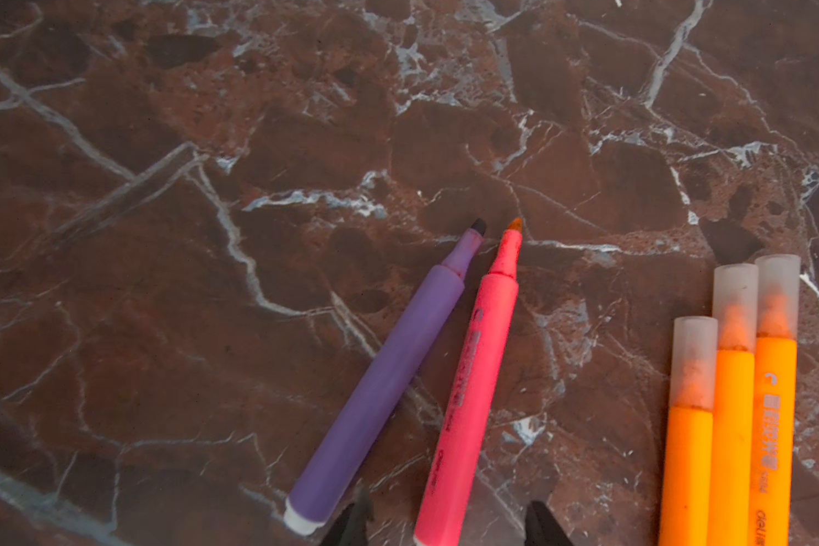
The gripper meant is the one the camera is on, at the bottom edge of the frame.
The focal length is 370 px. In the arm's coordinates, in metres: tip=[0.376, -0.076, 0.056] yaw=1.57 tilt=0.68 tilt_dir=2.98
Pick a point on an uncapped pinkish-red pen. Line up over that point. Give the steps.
Uncapped pinkish-red pen: at (469, 395)
Spot straight below the gripper: (429, 490)
Error right in the picture ≈ 0.015 m
Error up in the picture ≈ 0.030 m
Picture right, in the arm's axes = (cos(yaw), sin(yaw)) = (cos(1.57), sin(1.57)) = (0.001, 1.000)
Picture up, in the arm's axes = (-sin(yaw), cos(yaw)) = (-1.000, 0.001)
Move = error right × picture right + error up × picture up = 0.015 × (0.001, 1.000) + 0.030 × (-1.000, 0.001) = (-0.030, 0.015) m
New position = tip + move = (0.376, -0.076) + (-0.030, 0.015) = (0.346, -0.061) m
Length of the move = √((-0.030)² + 0.015²) = 0.034 m
Lined up already (within 0.02 m)? 0.034 ≥ 0.02, so no
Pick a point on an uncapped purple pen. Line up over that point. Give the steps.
Uncapped purple pen: at (377, 384)
Spot straight below the gripper: (429, 490)
Error right in the picture ≈ -0.019 m
Error up in the picture ≈ 0.034 m
Picture right, in the arm's axes = (cos(yaw), sin(yaw)) = (cos(1.57), sin(1.57)) = (0.001, 1.000)
Picture up, in the arm's axes = (-sin(yaw), cos(yaw)) = (-1.000, 0.001)
Move = error right × picture right + error up × picture up = -0.019 × (0.001, 1.000) + 0.034 × (-1.000, 0.001) = (-0.034, -0.019) m
New position = tip + move = (0.376, -0.076) + (-0.034, -0.019) = (0.342, -0.095) m
Length of the move = √((-0.034)² + (-0.019)²) = 0.039 m
Lined up already (within 0.02 m)? 0.039 ≥ 0.02, so no
